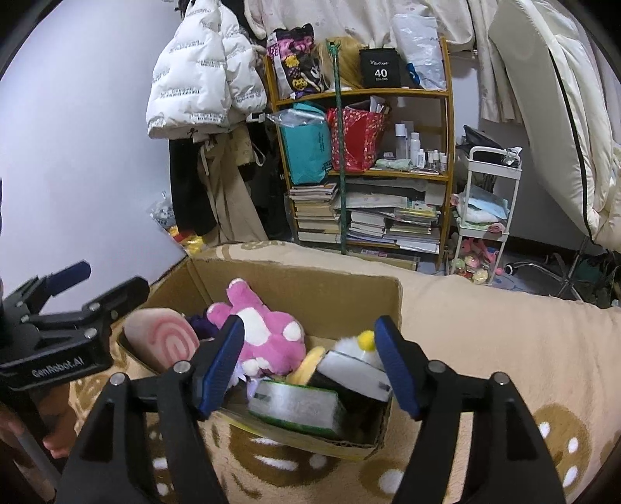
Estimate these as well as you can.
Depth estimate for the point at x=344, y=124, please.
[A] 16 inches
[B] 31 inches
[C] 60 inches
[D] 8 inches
B
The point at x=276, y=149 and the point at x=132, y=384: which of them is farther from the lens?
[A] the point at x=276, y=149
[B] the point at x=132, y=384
A
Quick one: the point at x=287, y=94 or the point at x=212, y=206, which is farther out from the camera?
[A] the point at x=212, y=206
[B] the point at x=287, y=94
A
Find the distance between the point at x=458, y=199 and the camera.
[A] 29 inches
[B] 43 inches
A
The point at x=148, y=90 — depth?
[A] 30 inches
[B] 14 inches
A
